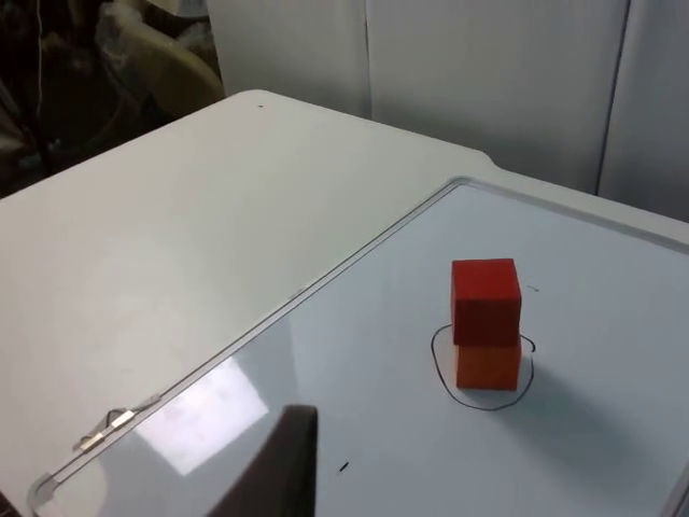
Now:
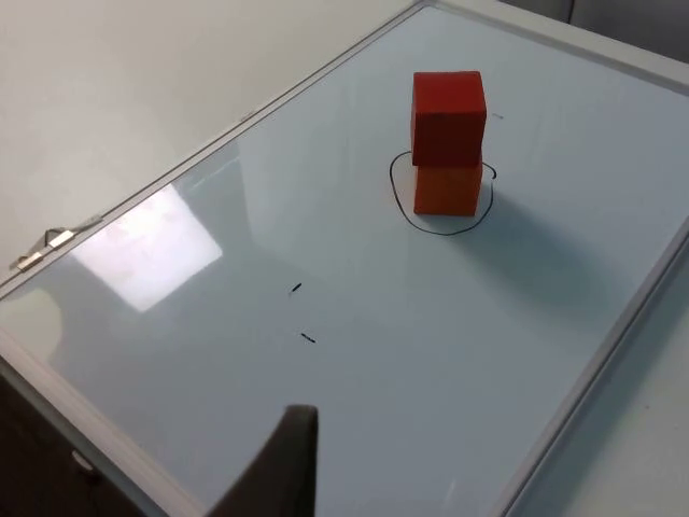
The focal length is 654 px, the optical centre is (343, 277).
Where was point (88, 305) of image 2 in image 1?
[146, 485]
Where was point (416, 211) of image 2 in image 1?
[458, 386]
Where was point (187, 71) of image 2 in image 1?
[243, 251]
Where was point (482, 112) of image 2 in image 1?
[517, 299]
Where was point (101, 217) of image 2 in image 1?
[160, 395]
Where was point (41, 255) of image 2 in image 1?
[103, 436]
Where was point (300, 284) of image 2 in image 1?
[348, 463]
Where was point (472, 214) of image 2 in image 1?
[513, 389]
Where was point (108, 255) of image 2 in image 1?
[166, 433]
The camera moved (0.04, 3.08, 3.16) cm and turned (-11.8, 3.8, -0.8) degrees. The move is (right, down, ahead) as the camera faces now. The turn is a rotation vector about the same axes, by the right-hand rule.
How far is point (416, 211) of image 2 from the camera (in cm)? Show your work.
In image 1: (458, 386)
Lens distortion: small
With the camera's turn undone = (458, 386) rotated by (11.8, -3.8, 0.8) degrees = (412, 251)
Parallax in y = 251 - 211 = 40 px
Pixels from centre = 251 - 277 = -26 px
Depth = (focal length · move down - pixels from centre · move ahead) / parallax = (654 · 3.08 - (-26) · 3.16) / 40 = (2014.32 - (-82.16)) / 40 = 2096.48 / 40 = 52.4 cm
